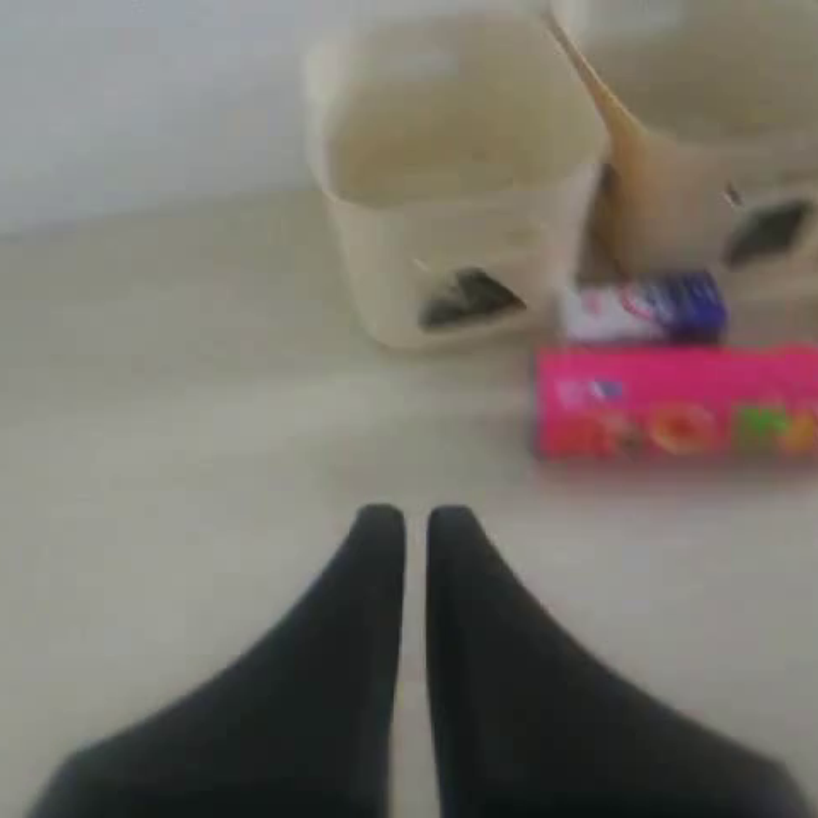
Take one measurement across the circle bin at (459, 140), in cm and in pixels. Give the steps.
Physical span ≈ 17.3 cm
Edges: (331, 210), (604, 130)
Span in the image = √((604 − 331)² + (210 − 130)²) = 284 px
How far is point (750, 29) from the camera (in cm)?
66.5
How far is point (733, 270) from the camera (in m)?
0.588
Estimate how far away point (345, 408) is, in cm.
56.0
